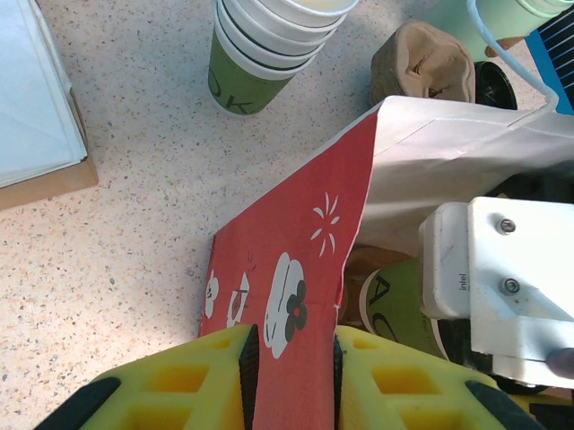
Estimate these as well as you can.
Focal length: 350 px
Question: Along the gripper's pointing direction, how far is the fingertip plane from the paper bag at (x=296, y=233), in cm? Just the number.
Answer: 4.3

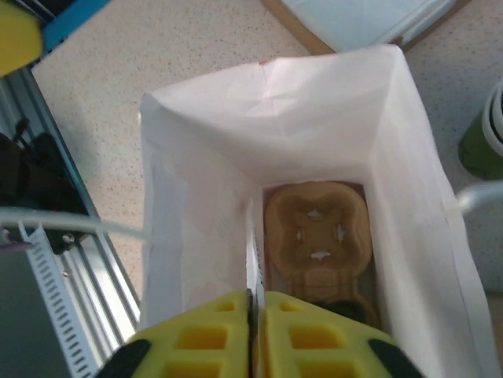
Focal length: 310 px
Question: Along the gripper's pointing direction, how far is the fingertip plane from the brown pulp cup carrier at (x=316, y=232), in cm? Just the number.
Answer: 23.4

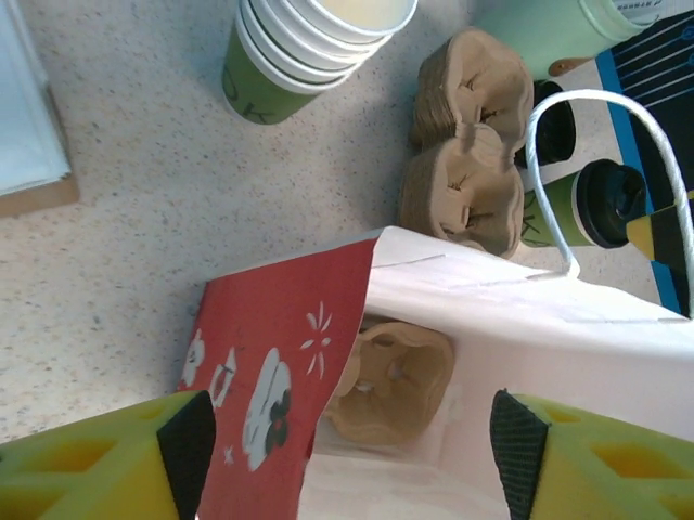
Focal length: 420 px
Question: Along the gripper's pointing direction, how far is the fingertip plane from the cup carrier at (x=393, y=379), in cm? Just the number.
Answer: 22.5

